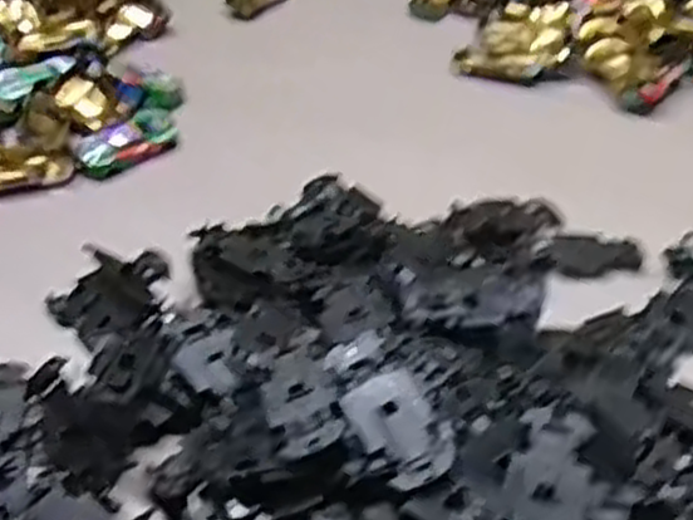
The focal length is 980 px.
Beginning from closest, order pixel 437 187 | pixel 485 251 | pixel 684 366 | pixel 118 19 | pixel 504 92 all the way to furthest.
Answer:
pixel 684 366 → pixel 485 251 → pixel 437 187 → pixel 504 92 → pixel 118 19

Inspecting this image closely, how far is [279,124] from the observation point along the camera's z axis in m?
0.621

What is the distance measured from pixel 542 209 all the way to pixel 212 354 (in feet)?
0.684

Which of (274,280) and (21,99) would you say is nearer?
(274,280)

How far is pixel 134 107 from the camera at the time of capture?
2.094ft

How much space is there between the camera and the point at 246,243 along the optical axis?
50.7cm

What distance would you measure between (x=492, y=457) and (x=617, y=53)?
364 millimetres

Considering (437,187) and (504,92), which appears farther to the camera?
(504,92)

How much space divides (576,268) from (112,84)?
329mm

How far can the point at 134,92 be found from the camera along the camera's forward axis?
2.116ft

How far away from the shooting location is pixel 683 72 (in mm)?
624

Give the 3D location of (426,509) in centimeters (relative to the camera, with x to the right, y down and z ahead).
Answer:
(3.0, 9.3, 36.6)

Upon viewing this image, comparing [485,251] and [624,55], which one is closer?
[485,251]

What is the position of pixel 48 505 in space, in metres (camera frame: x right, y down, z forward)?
(-0.119, 0.098, 0.398)

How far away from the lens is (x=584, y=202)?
539mm

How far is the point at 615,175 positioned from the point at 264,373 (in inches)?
10.07

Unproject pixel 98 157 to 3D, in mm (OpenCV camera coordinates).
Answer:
(-149, -62, 591)

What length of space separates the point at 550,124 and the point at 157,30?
0.997 feet

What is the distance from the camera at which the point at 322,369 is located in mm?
399

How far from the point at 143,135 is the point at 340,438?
293 mm

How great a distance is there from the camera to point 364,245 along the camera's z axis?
0.503 meters

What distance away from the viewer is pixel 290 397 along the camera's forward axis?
1.301 feet

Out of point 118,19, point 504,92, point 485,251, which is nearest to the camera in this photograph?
point 485,251
